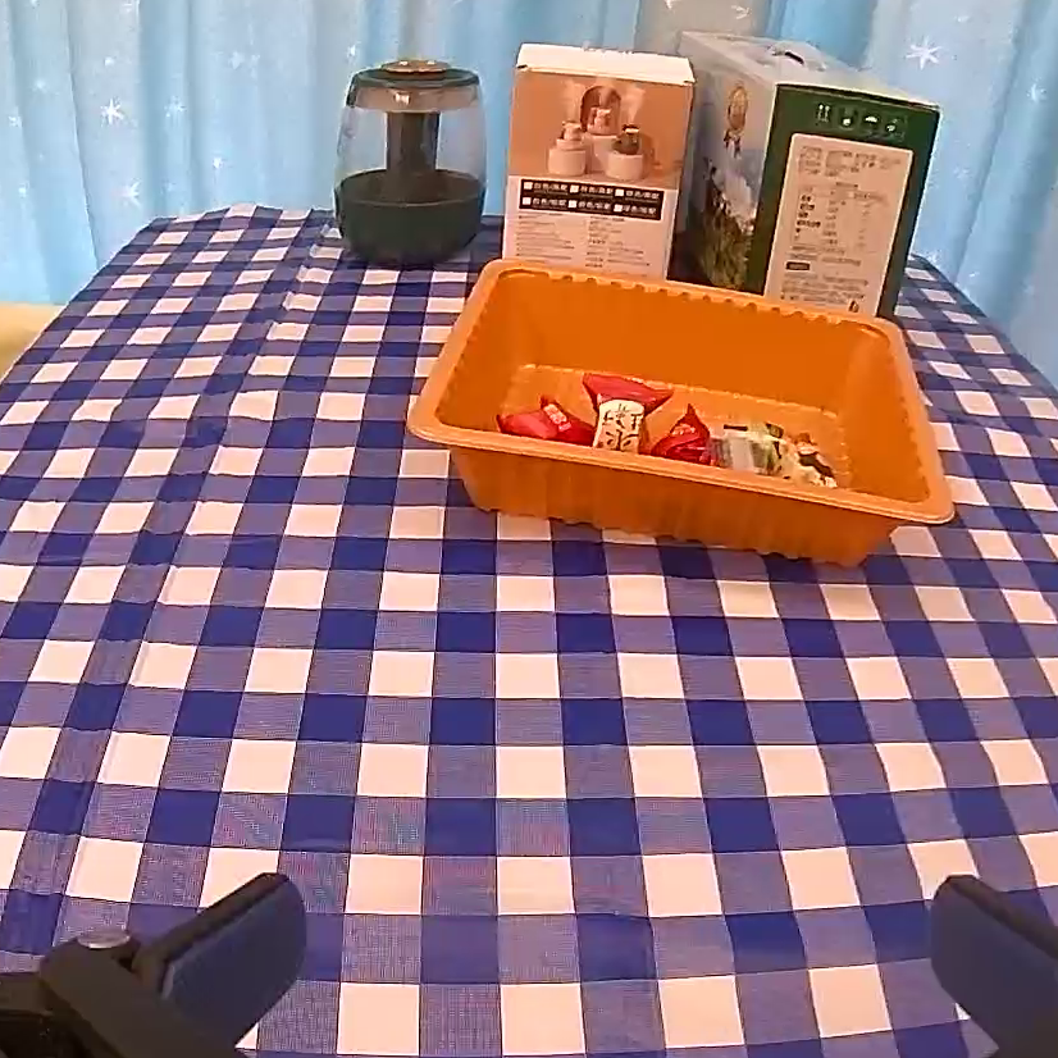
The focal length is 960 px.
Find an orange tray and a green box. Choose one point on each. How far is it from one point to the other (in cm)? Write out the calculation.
Orange tray: at (819, 374), depth ~ 60.4 cm
Green box: at (811, 160), depth ~ 59.0 cm
Offset in the image plane ~ 15.6 cm
Depth offset = 60.4 - 59.0 = 1.4 cm
Total distance = sqrt(offset in the image plane**2 + depth offset**2) = sqrt(15.6**2 + 1.4**2) = 15.7 cm
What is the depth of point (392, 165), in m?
0.69
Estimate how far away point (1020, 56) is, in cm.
75.1
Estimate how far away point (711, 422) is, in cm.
59.0
